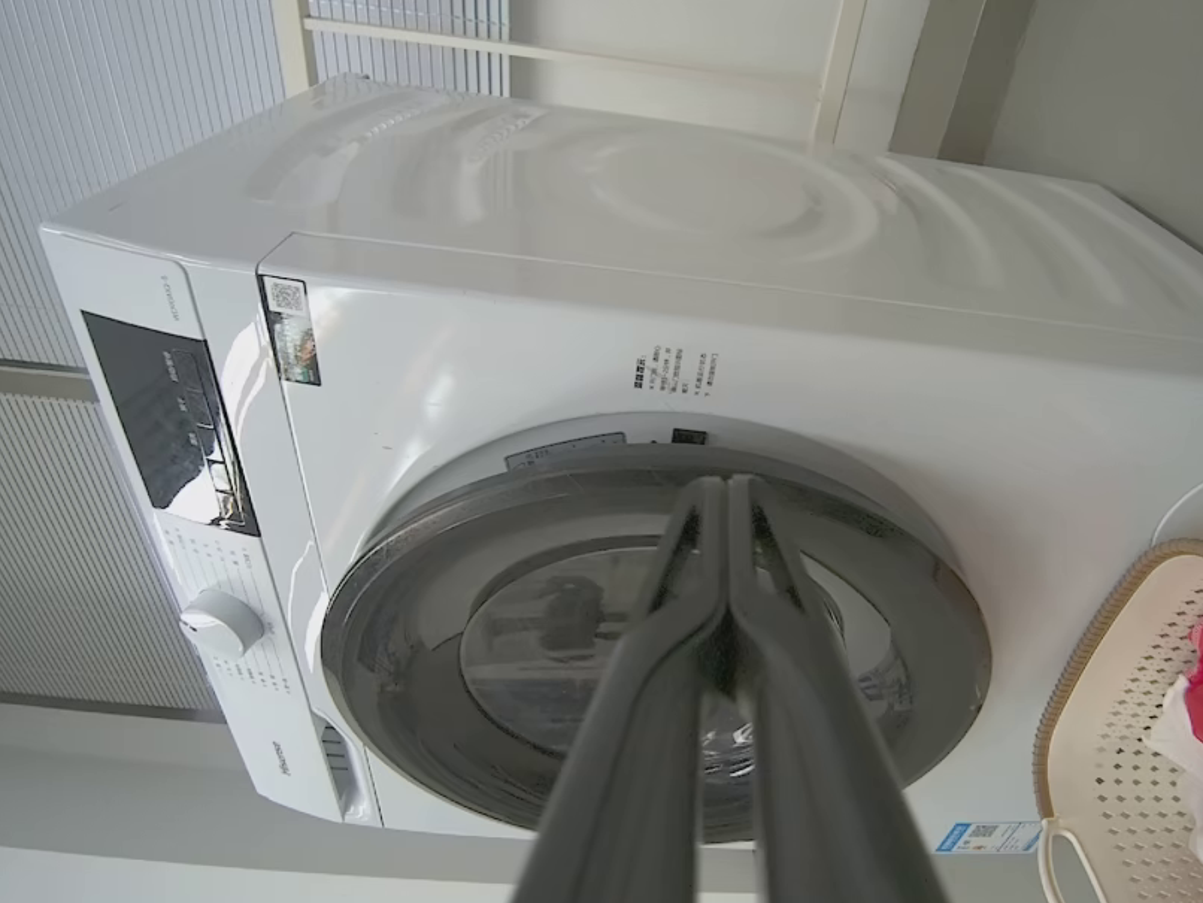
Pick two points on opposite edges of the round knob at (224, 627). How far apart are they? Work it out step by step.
Physical size ≈ 5.6 cm
Opposite edges: (195, 598), (247, 650)
Size in pixels = sqrt((247 - 195)^2 + (650 - 598)^2) = 74 px
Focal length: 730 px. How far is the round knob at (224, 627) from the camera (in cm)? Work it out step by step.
Depth = focal length * physical size / size in pixels = 730 * 5.6 / 74 = 55.2 cm
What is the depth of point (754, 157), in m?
0.673
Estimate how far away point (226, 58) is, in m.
1.175
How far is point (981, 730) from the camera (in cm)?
62.0
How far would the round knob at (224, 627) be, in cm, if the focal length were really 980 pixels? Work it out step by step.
Depth = focal length * physical size / size in pixels = 980 * 5.6 / 74 = 74.2 cm
